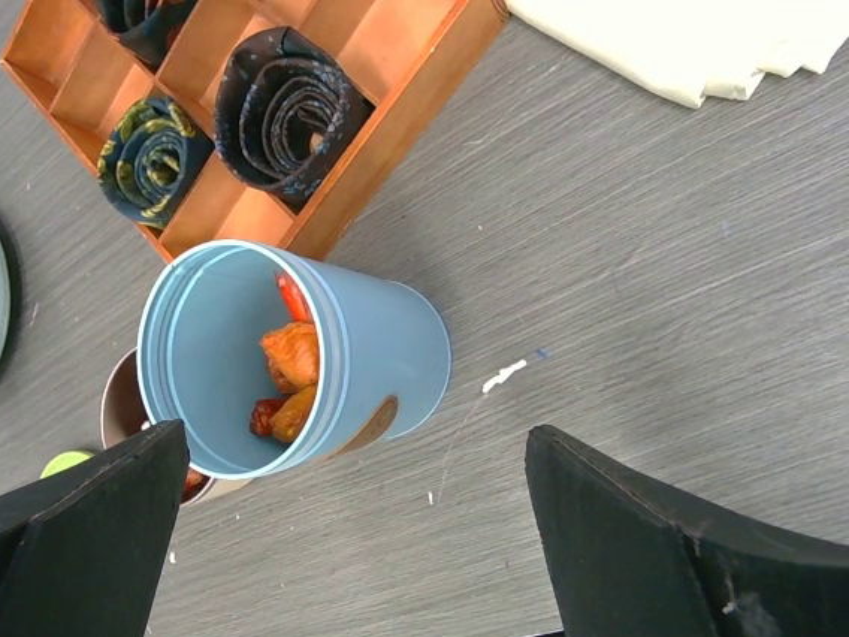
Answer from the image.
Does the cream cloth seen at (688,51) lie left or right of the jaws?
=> right
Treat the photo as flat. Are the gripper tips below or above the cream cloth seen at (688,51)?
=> below
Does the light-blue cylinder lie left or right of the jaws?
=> left
